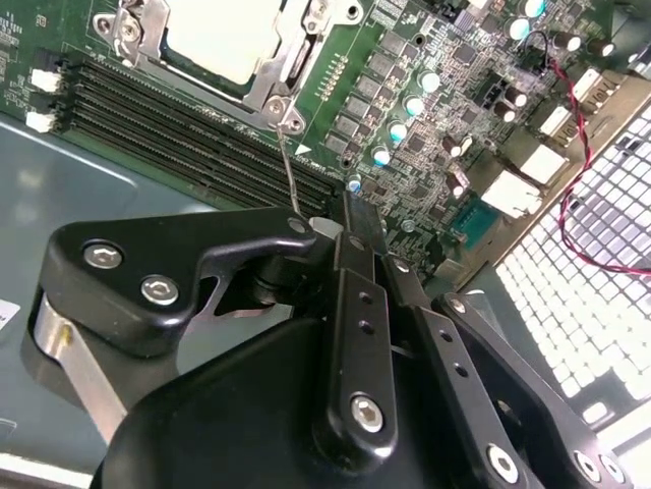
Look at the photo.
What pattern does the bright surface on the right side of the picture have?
It has a grid pattern of crossing dark lines.
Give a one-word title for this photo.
Electronics
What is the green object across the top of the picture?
It is a computer circuit board.
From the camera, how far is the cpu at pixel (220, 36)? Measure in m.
Roughly 0.171 m.
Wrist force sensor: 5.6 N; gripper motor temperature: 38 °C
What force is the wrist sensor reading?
The wrist force sensor reads 5.6 N.
